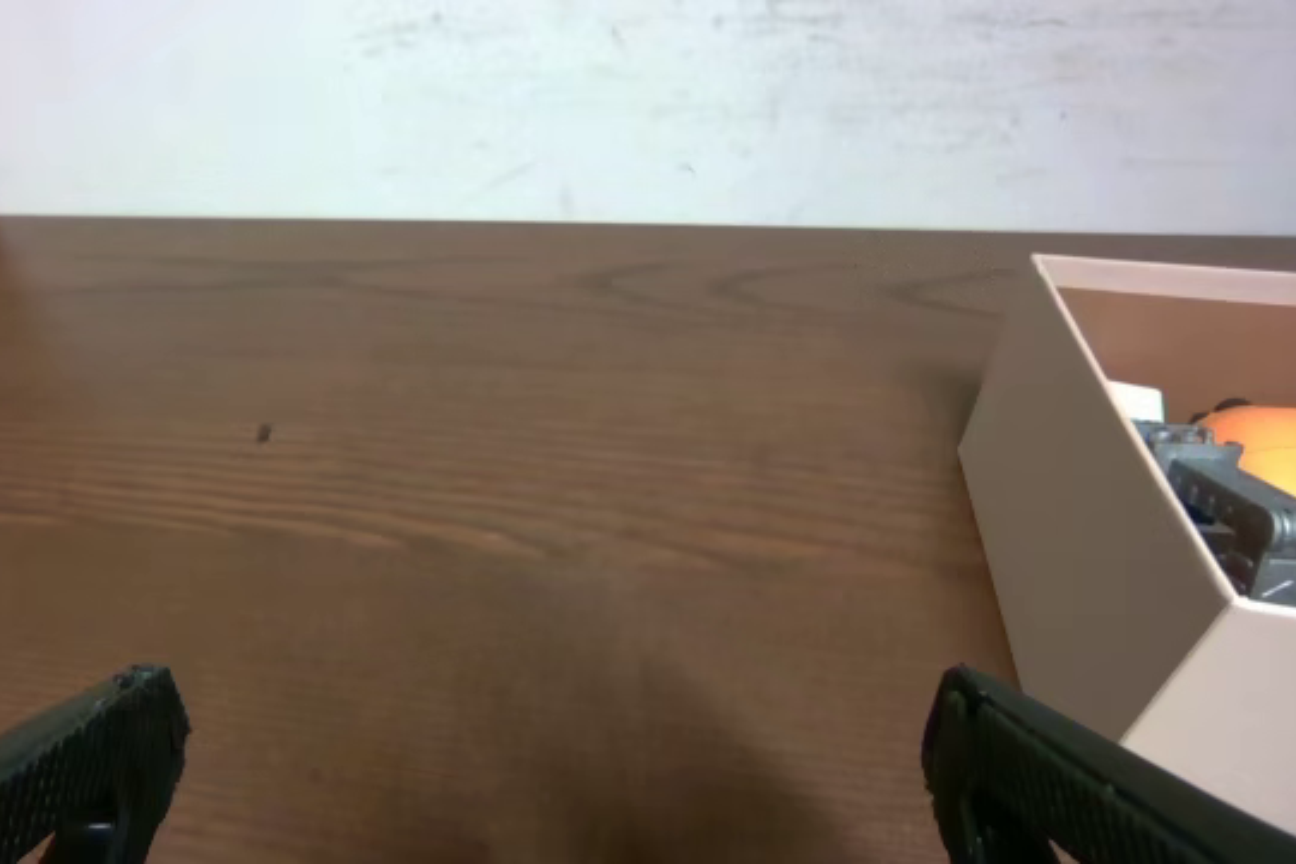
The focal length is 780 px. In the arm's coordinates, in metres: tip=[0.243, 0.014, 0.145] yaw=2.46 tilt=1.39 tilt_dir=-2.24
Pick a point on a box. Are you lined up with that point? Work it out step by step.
Box: pixel (1155, 656)
Where the gripper would land, going straight down: below the picture
Offset right in the picture: about 0.150 m
Offset up in the picture: about 0.064 m
Picture right, in the arm's axes = (cos(yaw), sin(yaw)) = (cos(2.46), sin(2.46)) = (-0.777, 0.630)
Picture up, in the arm's axes = (-sin(yaw), cos(yaw)) = (-0.630, -0.777)
Move = offset right * picture right + offset up * picture up = 0.150 * (-0.777, 0.630) + 0.064 * (-0.630, -0.777) = (-0.157, 0.045) m
Target = tip + move = (0.243, 0.014) + (-0.157, 0.045) = (0.086, 0.059) m
Length of the move = sqrt((-0.157)^2 + 0.045^2) = 0.163 m
Lined up (within 0.02 m)? 0.163 >= 0.02, so no
